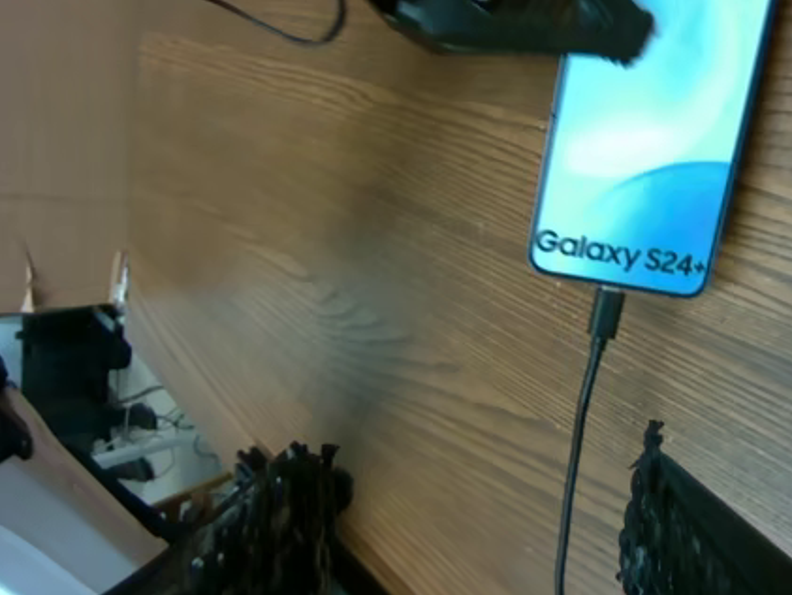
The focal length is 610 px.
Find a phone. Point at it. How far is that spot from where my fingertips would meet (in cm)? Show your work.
Where the fingertips would meet: pixel (486, 481), depth ≈ 9.5 cm
Phone: pixel (649, 117), depth ≈ 23.5 cm
Ahead = object depth - fingertip depth = 23.5 - 9.5 = 14.0 cm
Right of the fingertips ≈ 6.3 cm
Down from the fingertips ≈ -8.8 cm
Total distance = sqrt(ahead^2 + right^2 + down^2) = sqrt(14.0^2 + 6.3^2 + (-8.8)^2) = 17.7 cm
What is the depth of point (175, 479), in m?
2.695
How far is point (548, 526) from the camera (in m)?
0.353
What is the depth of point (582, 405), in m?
0.310
